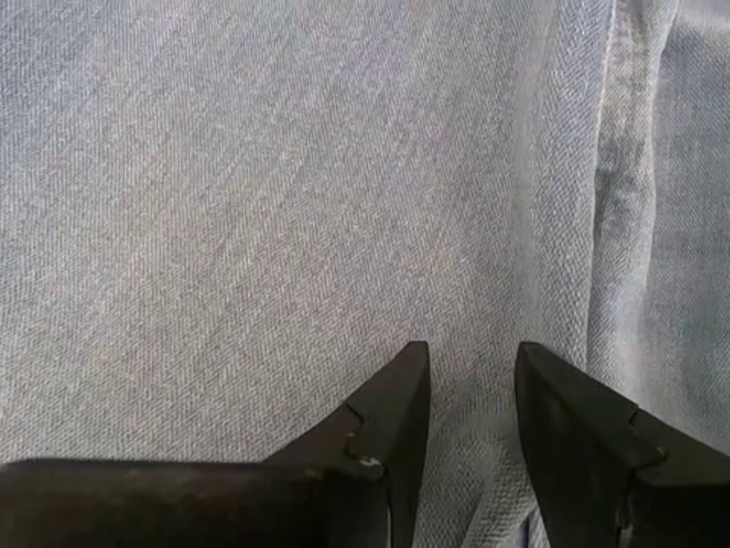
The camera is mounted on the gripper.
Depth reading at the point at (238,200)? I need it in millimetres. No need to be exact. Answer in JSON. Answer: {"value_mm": 134}
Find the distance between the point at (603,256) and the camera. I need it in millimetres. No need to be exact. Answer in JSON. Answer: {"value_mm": 112}
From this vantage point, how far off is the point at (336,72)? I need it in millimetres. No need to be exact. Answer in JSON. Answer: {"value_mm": 137}
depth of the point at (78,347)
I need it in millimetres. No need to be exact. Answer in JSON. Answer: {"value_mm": 134}
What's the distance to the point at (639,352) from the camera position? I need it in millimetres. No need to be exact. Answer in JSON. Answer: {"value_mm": 112}
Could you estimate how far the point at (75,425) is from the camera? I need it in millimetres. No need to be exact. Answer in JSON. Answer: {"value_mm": 129}
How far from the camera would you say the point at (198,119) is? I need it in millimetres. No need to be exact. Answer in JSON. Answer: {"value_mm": 139}
